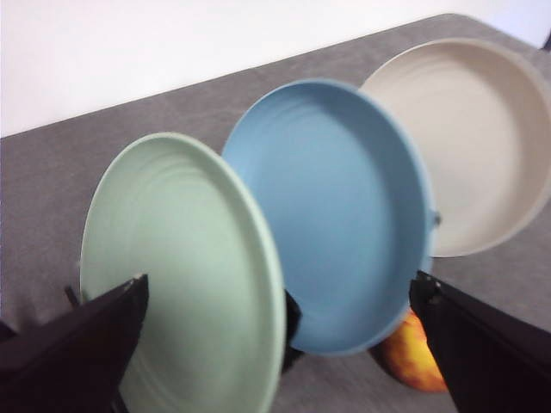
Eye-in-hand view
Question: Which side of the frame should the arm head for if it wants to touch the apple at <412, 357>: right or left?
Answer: right

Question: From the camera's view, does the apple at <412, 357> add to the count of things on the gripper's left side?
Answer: no

